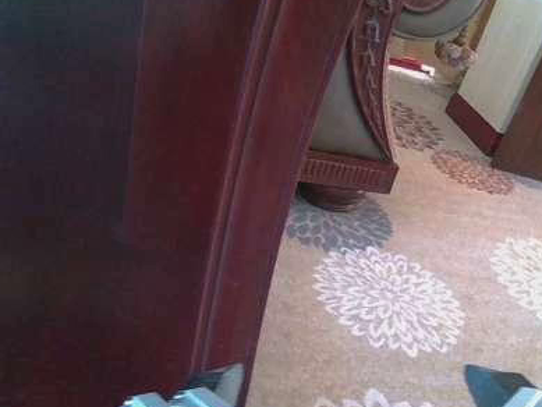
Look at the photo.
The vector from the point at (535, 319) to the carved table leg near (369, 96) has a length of 0.6 metres.
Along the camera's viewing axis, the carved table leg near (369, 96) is 1.2 metres out.
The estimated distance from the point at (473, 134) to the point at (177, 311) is 1.8 metres.
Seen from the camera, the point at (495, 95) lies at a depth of 2.0 metres.
